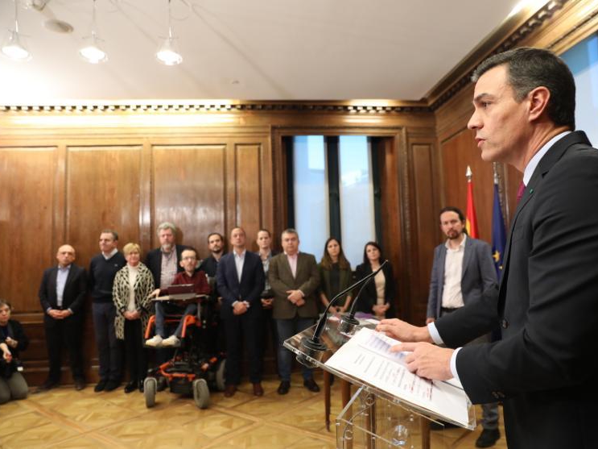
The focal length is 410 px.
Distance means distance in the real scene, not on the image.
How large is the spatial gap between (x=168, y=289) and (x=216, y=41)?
2.31 meters

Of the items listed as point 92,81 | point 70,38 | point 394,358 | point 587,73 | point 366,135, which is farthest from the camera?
point 366,135

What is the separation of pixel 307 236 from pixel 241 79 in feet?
7.43

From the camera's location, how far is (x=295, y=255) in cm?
434

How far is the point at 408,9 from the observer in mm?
3289

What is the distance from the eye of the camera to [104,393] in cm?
428

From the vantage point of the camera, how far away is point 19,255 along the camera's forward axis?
497cm

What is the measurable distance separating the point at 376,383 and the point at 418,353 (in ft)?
0.46

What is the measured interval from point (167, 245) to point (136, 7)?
94.6 inches

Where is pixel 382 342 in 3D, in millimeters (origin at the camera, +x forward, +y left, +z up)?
(1039, -213, -298)

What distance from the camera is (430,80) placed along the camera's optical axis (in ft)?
15.3

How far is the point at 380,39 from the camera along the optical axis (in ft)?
12.3

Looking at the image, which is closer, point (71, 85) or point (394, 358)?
point (394, 358)

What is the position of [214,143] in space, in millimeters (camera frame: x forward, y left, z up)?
(5205, 1055, 1018)

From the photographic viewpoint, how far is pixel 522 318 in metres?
0.78

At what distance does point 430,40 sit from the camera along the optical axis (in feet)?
12.5

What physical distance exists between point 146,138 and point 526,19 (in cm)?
424

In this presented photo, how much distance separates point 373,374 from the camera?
0.82 m

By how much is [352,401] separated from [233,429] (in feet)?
7.06

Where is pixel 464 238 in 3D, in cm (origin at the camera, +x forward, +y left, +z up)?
(313, -128, -11)

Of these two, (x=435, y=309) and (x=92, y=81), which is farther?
(x=92, y=81)

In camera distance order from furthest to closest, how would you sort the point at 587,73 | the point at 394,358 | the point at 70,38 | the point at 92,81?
the point at 92,81, the point at 70,38, the point at 587,73, the point at 394,358

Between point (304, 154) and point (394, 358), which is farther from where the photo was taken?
point (304, 154)
